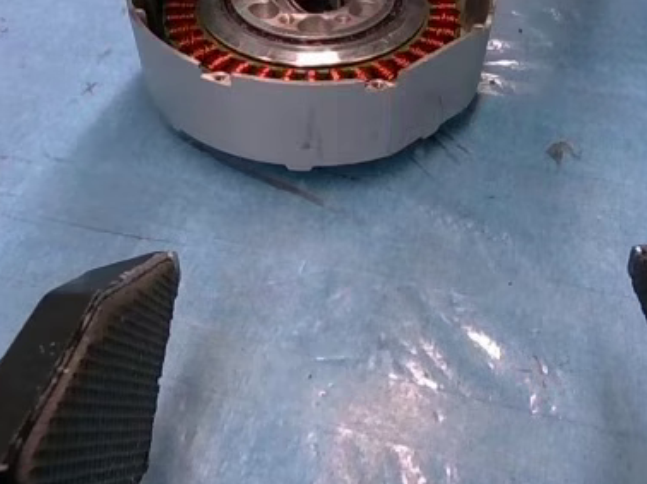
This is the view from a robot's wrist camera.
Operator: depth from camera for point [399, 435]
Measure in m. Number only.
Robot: 0.123
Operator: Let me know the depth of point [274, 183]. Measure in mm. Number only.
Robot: 164
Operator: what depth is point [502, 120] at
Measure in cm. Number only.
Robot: 17.9
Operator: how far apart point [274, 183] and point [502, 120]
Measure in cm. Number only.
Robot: 6.4
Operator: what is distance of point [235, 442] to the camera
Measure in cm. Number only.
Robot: 12.2
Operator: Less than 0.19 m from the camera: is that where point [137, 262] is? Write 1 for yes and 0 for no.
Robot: 1
